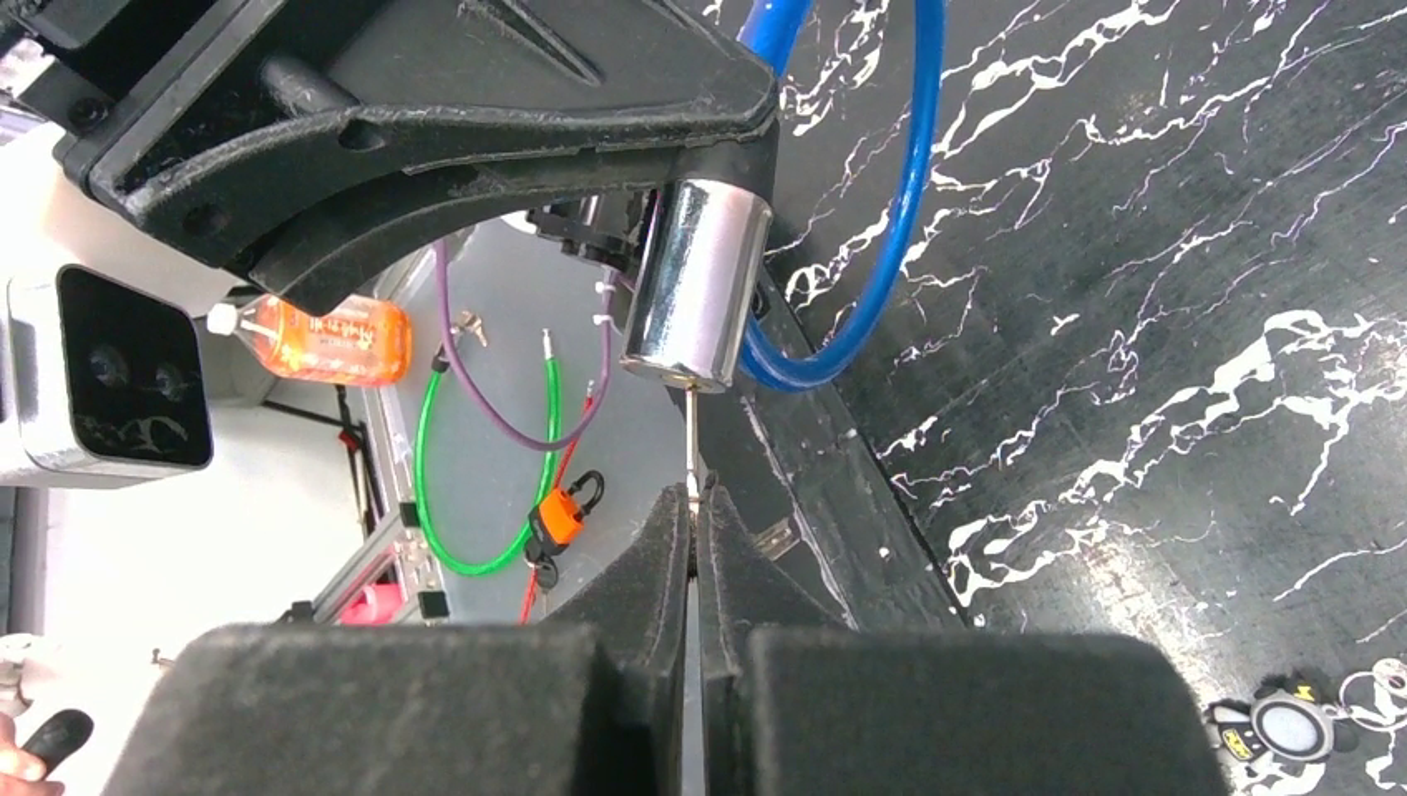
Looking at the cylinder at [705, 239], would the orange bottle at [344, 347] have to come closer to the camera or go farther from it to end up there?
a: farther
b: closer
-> b: closer
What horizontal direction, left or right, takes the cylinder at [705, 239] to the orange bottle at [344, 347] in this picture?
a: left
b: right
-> a: left
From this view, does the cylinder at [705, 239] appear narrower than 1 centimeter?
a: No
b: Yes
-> a: No
